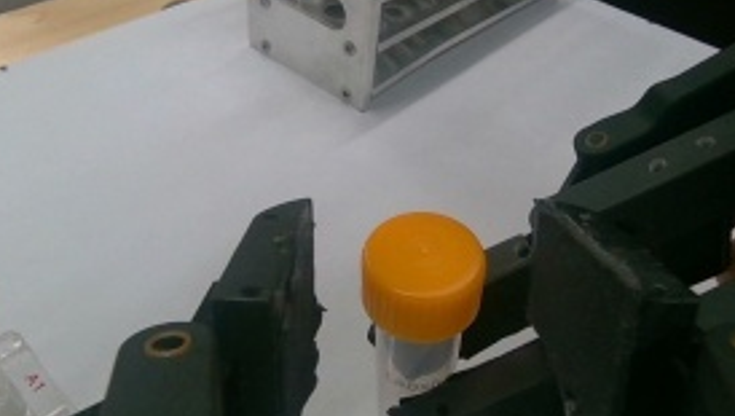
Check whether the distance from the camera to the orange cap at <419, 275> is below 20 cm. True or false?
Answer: True
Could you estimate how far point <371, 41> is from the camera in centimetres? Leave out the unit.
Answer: 32
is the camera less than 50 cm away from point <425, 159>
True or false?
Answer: True
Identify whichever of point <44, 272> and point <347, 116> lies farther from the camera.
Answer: point <347, 116>
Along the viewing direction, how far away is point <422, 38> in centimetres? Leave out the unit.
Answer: 37
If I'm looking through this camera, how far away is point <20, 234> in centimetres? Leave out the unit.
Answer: 26
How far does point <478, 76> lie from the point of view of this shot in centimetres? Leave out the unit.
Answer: 39
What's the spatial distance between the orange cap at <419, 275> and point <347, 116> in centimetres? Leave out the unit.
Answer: 26
